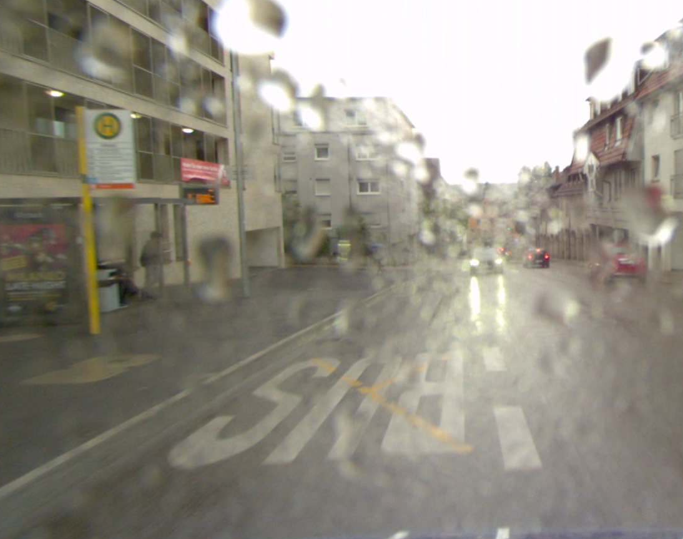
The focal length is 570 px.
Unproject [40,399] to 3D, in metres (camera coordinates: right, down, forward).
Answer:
(-2.90, 1.33, 7.10)

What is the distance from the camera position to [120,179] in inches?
415

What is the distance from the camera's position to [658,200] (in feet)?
83.1

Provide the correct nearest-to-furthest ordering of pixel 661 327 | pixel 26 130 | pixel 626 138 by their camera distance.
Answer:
pixel 661 327 → pixel 26 130 → pixel 626 138

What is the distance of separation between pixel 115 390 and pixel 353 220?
40.1 m

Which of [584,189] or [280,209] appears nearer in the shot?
[280,209]

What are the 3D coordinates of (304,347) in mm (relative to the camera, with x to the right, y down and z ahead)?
(-447, 1287, 10036)

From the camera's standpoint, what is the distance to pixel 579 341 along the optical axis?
836 cm

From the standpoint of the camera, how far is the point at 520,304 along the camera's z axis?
46.3 feet

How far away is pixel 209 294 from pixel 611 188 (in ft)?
84.3

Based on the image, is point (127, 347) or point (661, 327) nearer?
point (661, 327)

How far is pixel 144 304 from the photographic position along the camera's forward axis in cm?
1676

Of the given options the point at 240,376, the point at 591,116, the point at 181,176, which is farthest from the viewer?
the point at 591,116

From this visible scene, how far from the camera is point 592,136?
125 ft

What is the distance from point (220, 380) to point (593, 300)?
33.1 feet

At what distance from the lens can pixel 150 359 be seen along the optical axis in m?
9.02

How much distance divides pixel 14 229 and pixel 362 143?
3620cm

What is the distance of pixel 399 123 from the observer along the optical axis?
169 feet

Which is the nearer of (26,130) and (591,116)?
(26,130)

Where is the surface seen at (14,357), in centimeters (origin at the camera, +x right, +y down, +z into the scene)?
(-435, 121, 986)

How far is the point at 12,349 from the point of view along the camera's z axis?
10.6m

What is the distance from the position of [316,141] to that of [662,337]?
40.3 meters

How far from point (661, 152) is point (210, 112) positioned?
2107 centimetres
